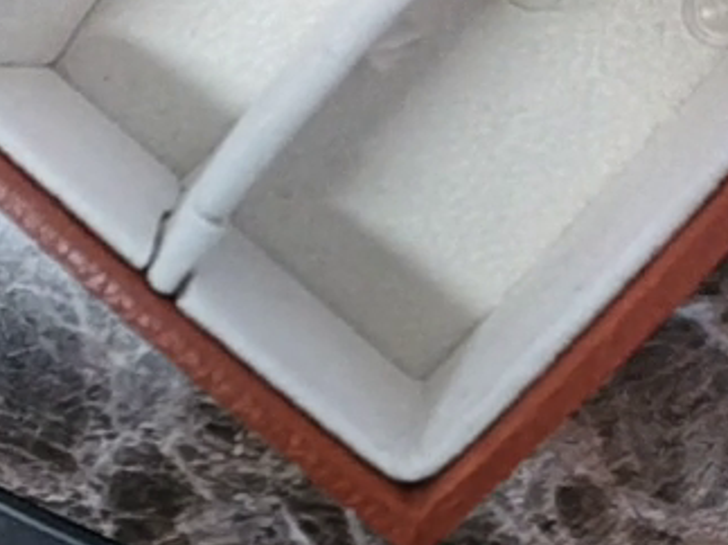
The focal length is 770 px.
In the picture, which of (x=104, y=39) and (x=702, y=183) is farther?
(x=104, y=39)

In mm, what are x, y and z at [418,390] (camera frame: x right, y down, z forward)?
(5, 11, 71)

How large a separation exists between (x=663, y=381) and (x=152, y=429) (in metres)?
0.055

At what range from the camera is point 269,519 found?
0.270ft

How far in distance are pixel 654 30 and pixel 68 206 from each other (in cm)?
5.2

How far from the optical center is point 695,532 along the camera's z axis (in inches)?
3.06

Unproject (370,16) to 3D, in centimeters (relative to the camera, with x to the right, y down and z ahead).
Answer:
(0.0, -1.7, 4.9)

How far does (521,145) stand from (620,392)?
2.8cm

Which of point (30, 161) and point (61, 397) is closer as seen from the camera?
point (30, 161)

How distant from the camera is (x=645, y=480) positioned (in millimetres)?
77

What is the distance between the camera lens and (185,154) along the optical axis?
0.233 feet

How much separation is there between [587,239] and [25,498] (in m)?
0.071

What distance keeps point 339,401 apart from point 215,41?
0.036 meters

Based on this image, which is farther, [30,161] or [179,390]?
[179,390]

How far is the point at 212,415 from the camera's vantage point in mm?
80

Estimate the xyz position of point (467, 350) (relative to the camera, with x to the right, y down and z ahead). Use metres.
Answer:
(0.009, 0.007, 0.068)

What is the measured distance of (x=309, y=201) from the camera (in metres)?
0.071

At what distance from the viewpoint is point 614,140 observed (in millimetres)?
67

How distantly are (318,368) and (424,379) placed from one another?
17 millimetres

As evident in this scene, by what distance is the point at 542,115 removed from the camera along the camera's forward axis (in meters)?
0.067

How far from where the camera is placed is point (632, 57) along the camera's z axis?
2.57 inches
